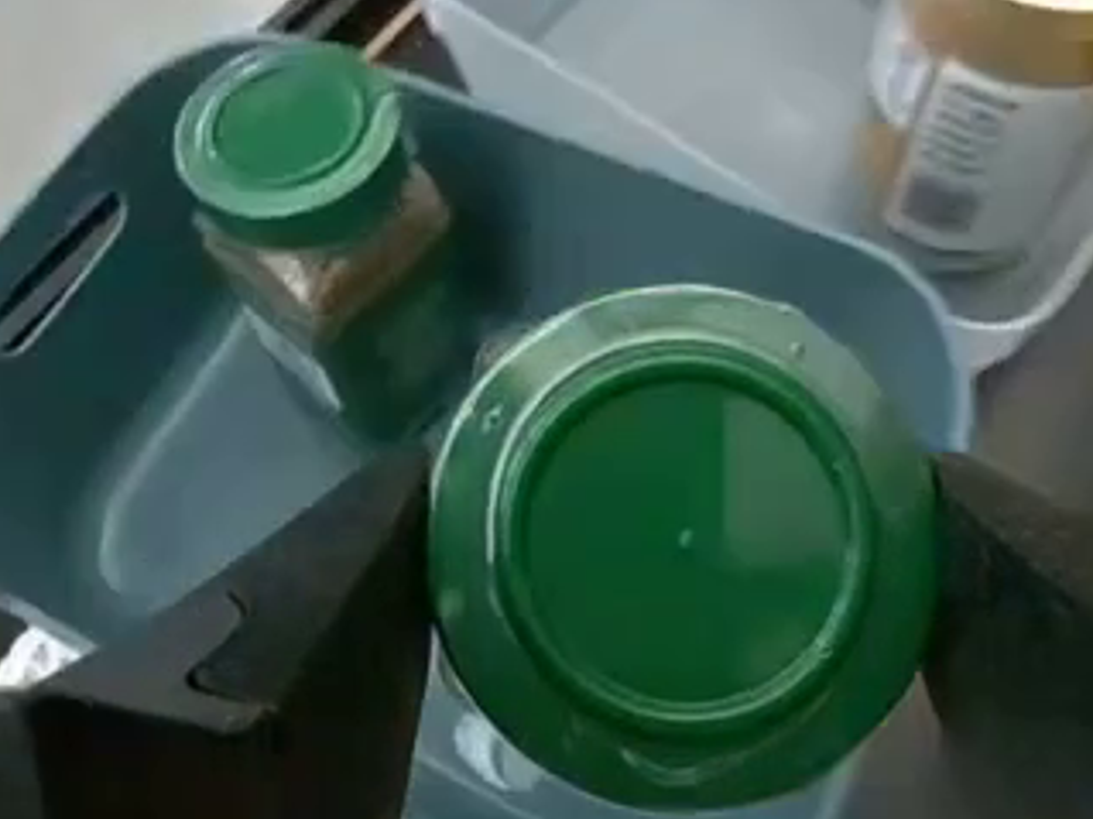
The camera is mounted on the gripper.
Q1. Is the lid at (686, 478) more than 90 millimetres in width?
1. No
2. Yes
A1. 1

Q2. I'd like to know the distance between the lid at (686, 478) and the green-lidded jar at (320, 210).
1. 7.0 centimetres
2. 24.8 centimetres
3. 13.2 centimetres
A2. 3

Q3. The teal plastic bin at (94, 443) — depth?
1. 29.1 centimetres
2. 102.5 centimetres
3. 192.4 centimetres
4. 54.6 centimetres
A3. 1

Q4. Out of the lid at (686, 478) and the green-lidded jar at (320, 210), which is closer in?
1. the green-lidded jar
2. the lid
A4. 2

